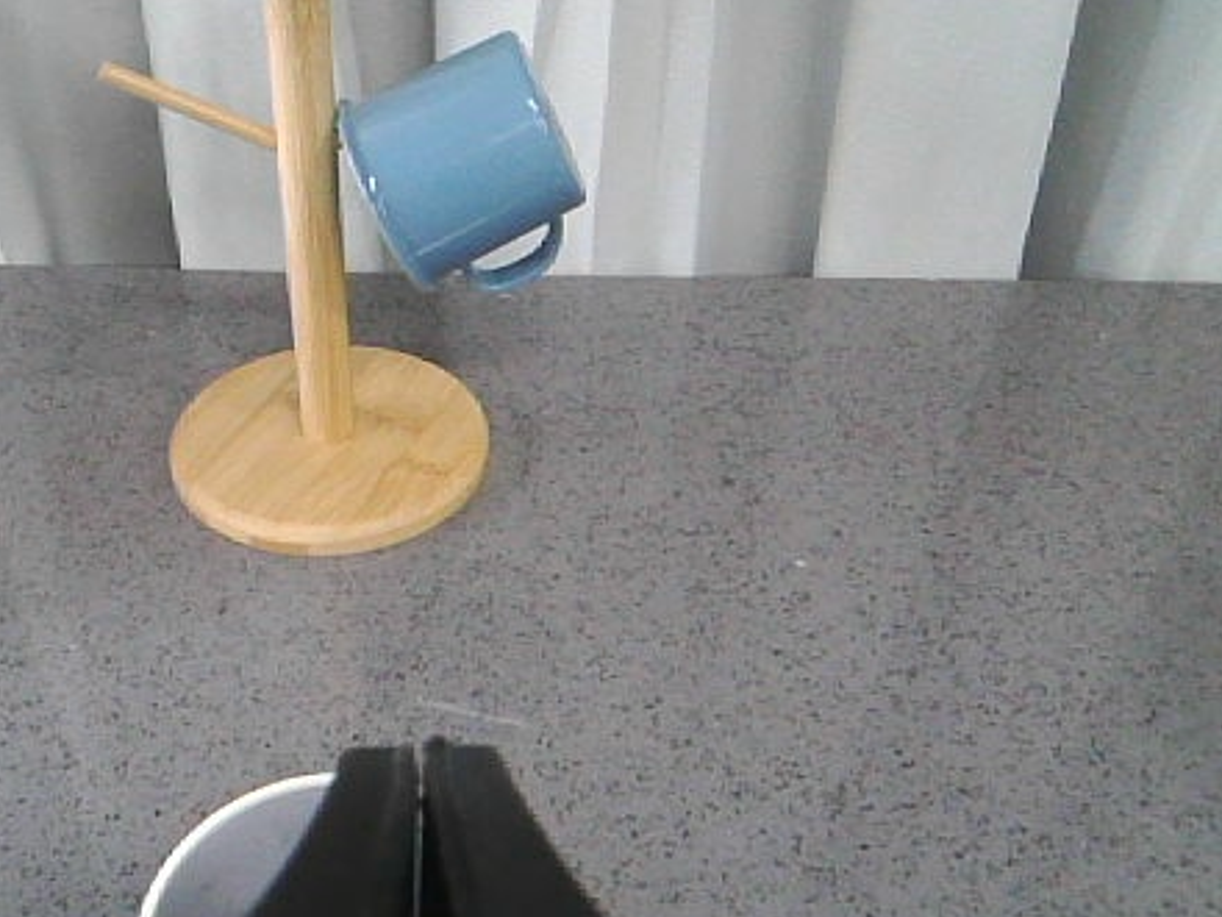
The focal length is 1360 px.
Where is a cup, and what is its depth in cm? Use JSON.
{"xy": [462, 165], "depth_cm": 46.9}
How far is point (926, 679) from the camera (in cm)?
47.0
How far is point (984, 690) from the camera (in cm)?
46.5
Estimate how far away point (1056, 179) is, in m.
0.65
